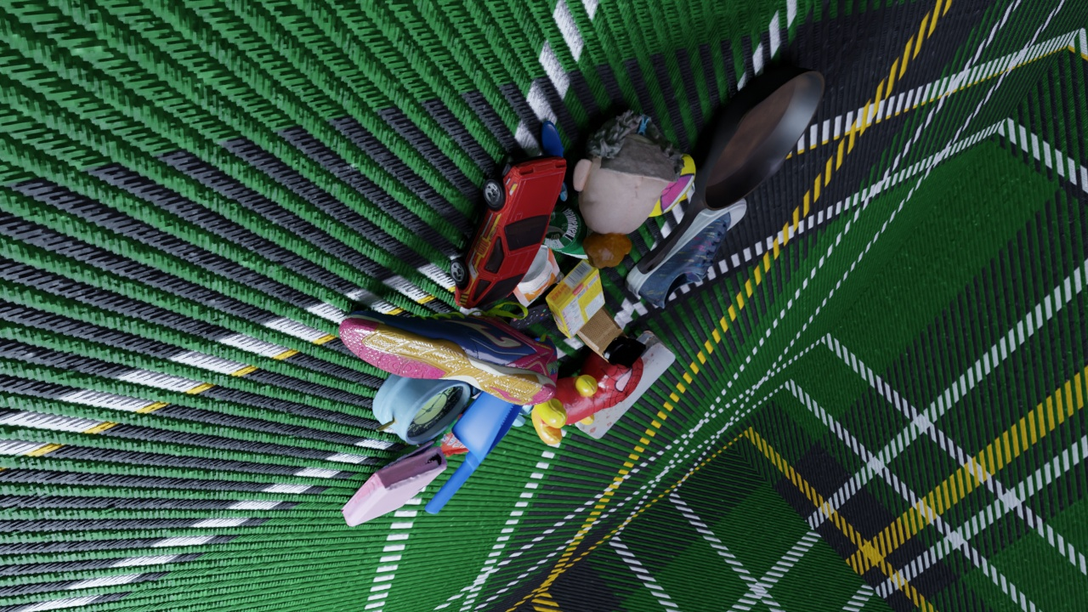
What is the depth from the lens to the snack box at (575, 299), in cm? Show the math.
Edge pixels: (599, 273), (554, 321)
True size across the line of sight ≈ 8.9 cm
Size in the image = sqrt((599 - 554)^2 + (321 - 273)^2) = 66 px
Focal length ≈ 780 px
Depth = focal length * true size / size in the image = 780 * 8.9 / 66 = 105.2 cm
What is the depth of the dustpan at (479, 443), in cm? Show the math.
Edge pixels: (511, 403), (424, 510)
True size across the line of sight ≈ 18.3 cm
Size in the image = sqrt((511 - 424)^2 + (510 - 403)^2) = 138 px
Depth = focal length * true size / size in the image = 780 * 18.3 / 138 = 103.4 cm
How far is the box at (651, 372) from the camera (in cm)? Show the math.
Edge pixels: (662, 341), (579, 429)
True size across the line of sight ≈ 22.3 cm
Size in the image = sqrt((662 - 579)^2 + (429 - 341)^2) = 121 px
Depth = focal length * true size / size in the image = 780 * 22.3 / 121 = 143.8 cm
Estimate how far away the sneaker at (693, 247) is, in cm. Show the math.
Edge pixels: (636, 296), (746, 204)
True size across the line of sight ≈ 22.4 cm
Size in the image = sqrt((746 - 636)^2 + (296 - 204)^2) = 143 px
Depth = focal length * true size / size in the image = 780 * 22.4 / 143 = 122.2 cm
